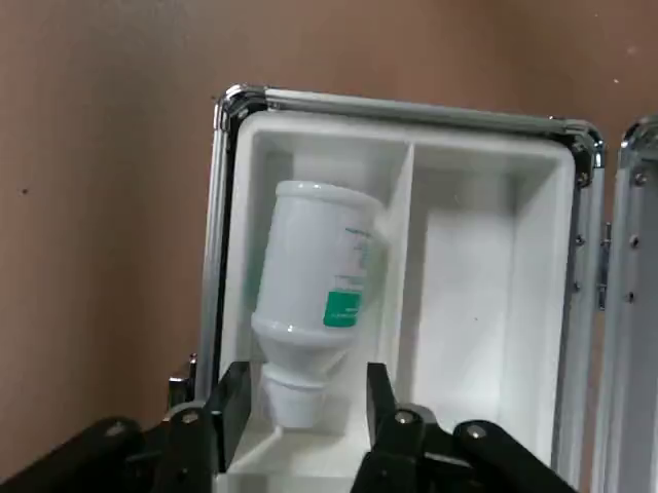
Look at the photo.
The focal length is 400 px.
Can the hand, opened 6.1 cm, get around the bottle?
yes
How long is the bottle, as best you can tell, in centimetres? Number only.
10.2
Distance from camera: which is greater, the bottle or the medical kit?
medical kit
